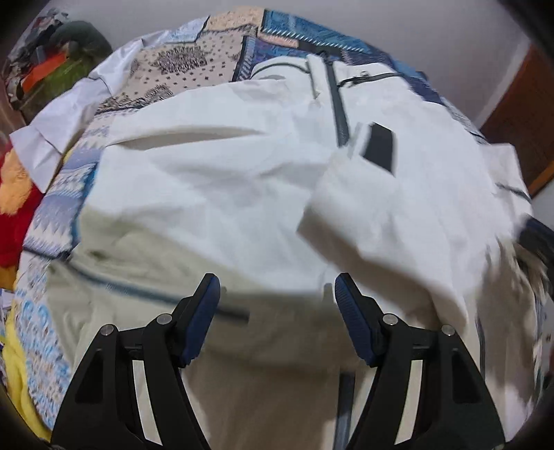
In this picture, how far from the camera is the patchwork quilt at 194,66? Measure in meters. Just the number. 0.267
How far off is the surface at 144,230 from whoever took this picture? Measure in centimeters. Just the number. 15.2
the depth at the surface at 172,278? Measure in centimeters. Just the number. 16.6
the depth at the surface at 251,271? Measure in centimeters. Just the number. 16.3
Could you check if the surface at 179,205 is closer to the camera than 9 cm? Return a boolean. False
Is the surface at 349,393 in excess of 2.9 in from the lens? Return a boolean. True
